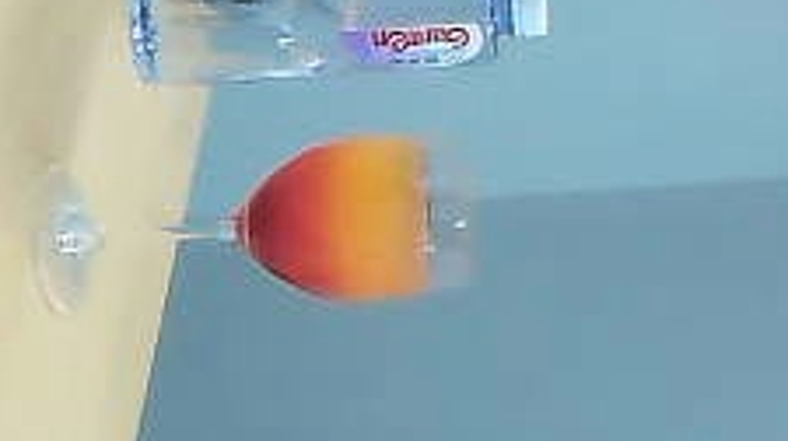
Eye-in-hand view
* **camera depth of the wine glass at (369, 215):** 725 mm
